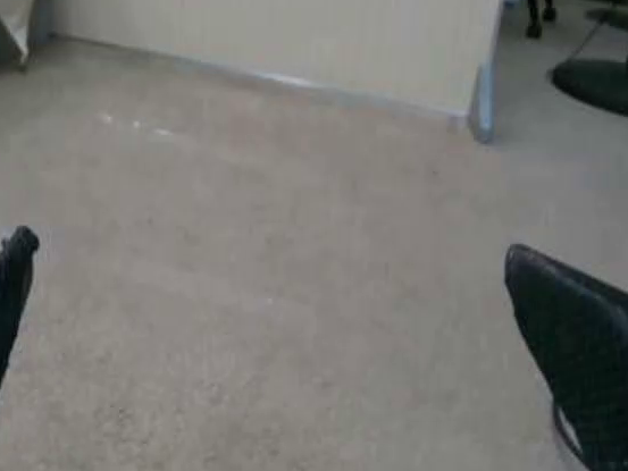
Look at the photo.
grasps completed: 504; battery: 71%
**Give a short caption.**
Open gripper over an empty floor

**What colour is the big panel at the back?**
The panel is a pale cream colour.

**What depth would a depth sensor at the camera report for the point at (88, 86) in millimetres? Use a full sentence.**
The depth of the point at (88, 86) is 1224 mm.

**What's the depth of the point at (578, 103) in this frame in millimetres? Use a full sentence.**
Measured from the camera, the point at (578, 103) is 1670 mm away.

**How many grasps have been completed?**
504 grasps have been completed.

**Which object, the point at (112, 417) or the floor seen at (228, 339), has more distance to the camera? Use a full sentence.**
Depth comparison of the point at (112, 417) and the floor seen at (228, 339): the farther is the floor seen at (228, 339).

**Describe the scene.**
The view looks down at a mostly bare, speckled floor with a pale panel standing across the back. Two dark gripper fingers show at the left and right edges. Behind the panel at the upper right are a dark round base and part of something with dark casters.

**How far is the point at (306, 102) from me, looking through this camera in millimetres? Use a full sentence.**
The distance between the camera and the point at (306, 102) comes out to 1341 mm.

